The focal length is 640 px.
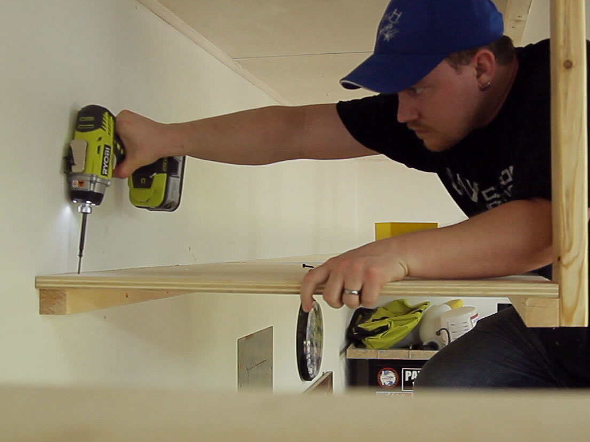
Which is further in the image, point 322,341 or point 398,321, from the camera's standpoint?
point 398,321

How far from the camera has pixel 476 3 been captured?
3.42ft

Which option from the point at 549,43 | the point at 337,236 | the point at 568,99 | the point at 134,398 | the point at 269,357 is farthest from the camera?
the point at 337,236

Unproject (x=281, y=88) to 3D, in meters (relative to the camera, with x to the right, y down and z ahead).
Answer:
(-0.05, -0.50, 2.43)

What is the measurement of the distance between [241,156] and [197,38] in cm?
54

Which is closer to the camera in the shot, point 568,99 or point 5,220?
point 568,99

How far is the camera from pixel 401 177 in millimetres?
4724

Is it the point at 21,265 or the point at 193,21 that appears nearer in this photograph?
the point at 21,265

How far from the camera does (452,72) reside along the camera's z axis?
109cm

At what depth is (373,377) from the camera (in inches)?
164

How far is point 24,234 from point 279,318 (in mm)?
1578

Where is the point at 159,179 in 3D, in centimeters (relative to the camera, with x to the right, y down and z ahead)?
(-29, -9, 139)

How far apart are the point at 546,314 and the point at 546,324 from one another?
1cm

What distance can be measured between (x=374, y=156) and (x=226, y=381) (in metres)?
2.54

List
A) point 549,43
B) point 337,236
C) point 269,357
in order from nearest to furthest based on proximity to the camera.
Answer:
point 549,43 → point 269,357 → point 337,236

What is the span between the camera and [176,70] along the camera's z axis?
1697mm

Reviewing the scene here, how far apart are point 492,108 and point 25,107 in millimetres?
816

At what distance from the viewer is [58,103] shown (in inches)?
48.4

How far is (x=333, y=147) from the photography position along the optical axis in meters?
1.42

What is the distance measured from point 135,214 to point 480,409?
132 cm

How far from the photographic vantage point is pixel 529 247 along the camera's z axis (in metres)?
0.95

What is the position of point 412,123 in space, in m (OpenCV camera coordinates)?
(0.22, -0.18, 1.18)

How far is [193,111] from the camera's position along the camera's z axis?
1806mm
